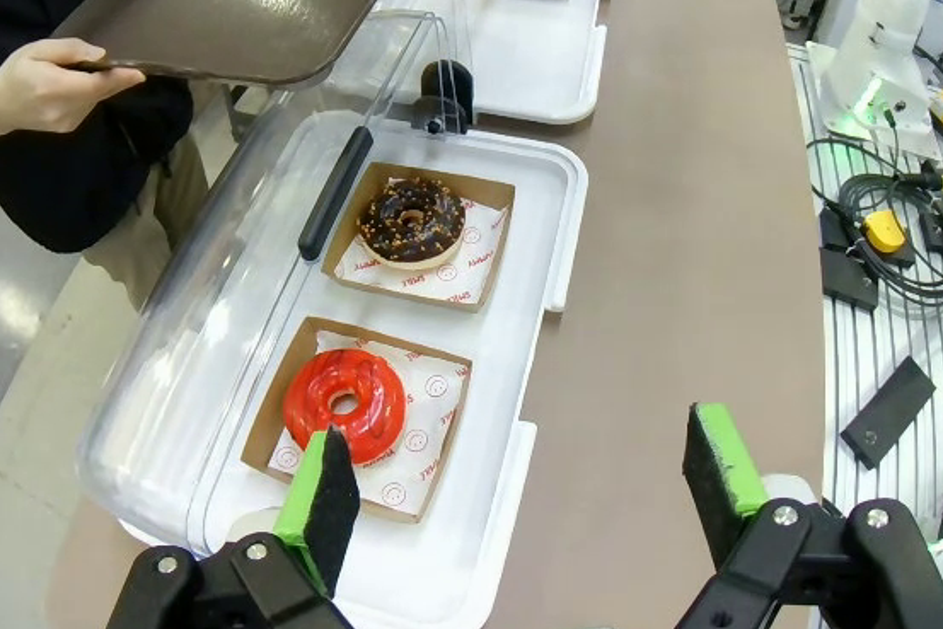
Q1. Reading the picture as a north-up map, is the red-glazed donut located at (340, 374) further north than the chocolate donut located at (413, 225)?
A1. no

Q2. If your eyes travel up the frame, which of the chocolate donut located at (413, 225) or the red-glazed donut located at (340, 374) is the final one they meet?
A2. the chocolate donut

